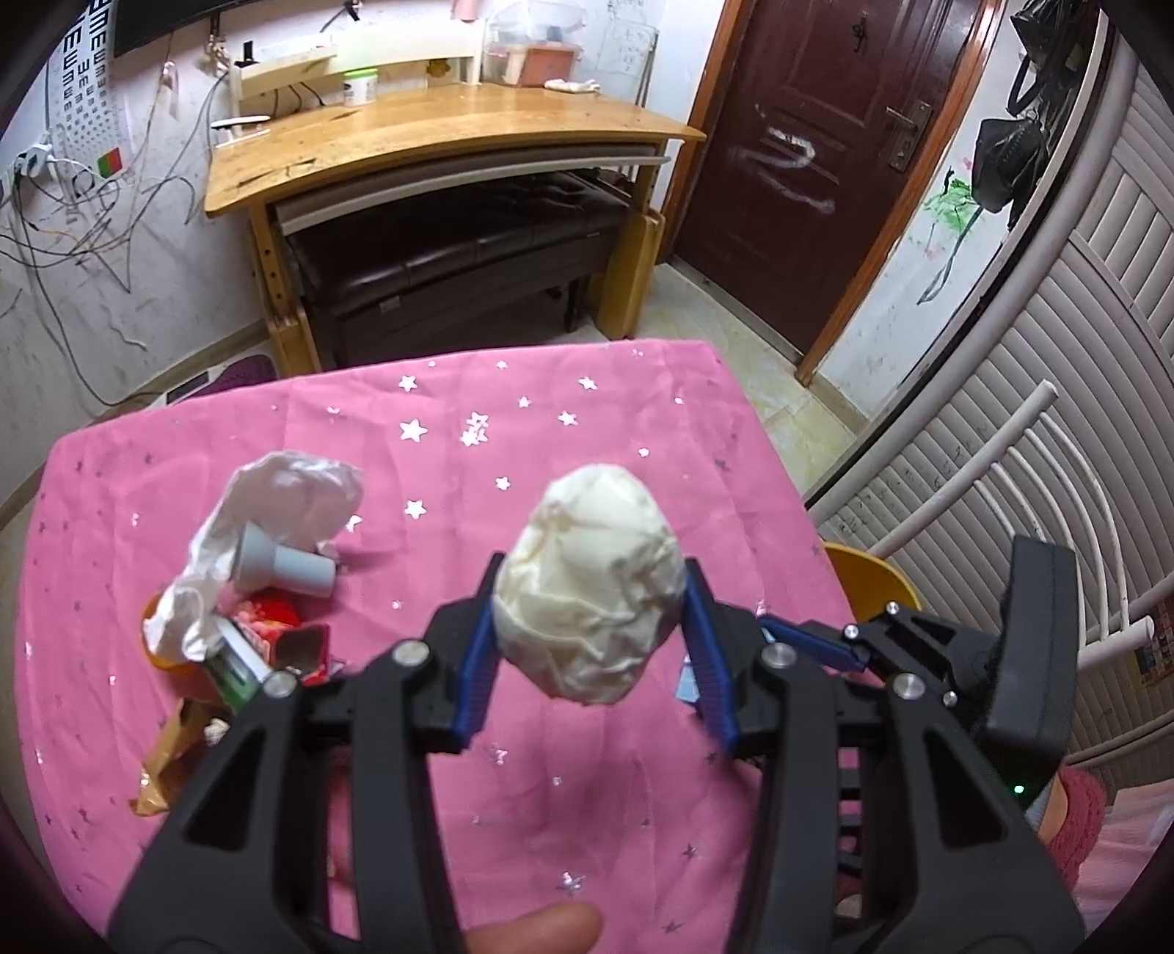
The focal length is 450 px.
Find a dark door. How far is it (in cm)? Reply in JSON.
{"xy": [829, 147], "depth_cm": 107.7}
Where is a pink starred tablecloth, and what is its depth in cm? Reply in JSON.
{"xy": [557, 410], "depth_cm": 27.2}
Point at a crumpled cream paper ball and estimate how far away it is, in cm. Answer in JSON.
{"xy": [591, 579], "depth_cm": 9.4}
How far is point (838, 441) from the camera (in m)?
1.449
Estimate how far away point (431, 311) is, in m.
0.924
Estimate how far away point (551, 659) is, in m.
0.093
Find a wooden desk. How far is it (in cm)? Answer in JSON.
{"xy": [439, 139], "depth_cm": 59.3}
